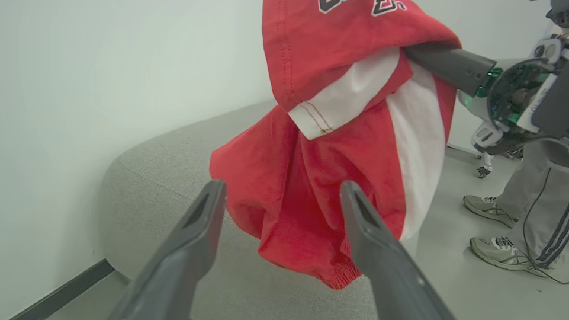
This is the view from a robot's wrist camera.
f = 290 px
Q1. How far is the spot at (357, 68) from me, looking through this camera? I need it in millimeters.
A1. 197 millimeters

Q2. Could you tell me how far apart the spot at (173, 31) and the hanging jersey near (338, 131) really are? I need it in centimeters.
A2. 53.0 centimeters

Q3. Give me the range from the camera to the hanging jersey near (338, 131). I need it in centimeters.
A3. 21.8 centimeters

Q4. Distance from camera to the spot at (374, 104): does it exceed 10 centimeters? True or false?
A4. true

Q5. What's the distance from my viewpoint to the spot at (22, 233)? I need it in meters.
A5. 0.455 meters

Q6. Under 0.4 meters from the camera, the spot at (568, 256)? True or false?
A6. false

